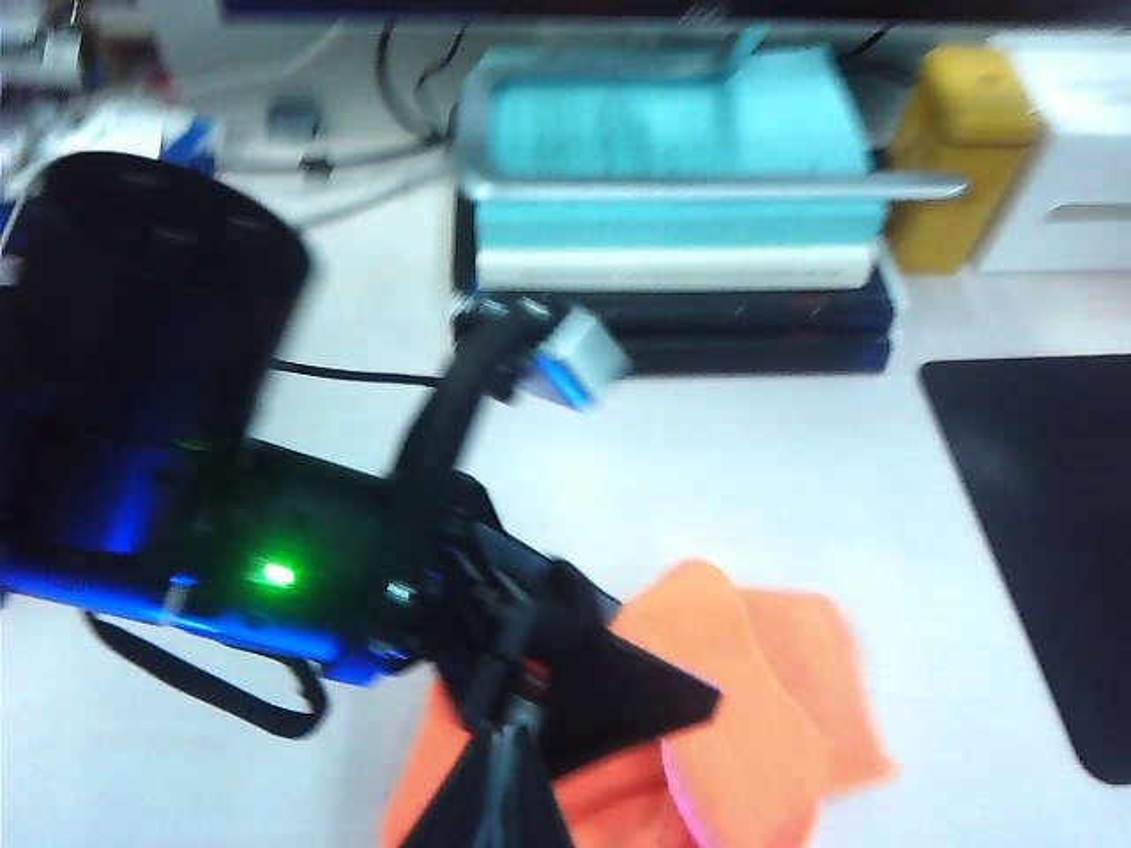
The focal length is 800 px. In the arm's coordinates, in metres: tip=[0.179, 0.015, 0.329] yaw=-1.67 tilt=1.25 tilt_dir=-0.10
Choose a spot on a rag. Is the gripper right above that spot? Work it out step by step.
Rag: at (778, 691)
Where the gripper would land: below the image
Offset right in the image ~ 0.105 m
Offset up in the image ~ 0.122 m
Image right, in the arm's axes = (cos(yaw), sin(yaw)) = (cos(-1.67), sin(-1.67)) = (-0.099, -0.995)
Image up, in the arm's axes = (-sin(yaw), cos(yaw)) = (0.995, -0.099)
Move = offset right * image right + offset up * image up = 0.105 * (-0.099, -0.995) + 0.122 * (0.995, -0.099) = (0.111, -0.117) m
Target = tip + move = (0.179, 0.015) + (0.111, -0.117) = (0.290, -0.102) m
Distance to move = sqrt(0.111**2 + (-0.117)**2) = 0.161 m
Lined up (within 0.02 m)? 0.161 >= 0.02, so no
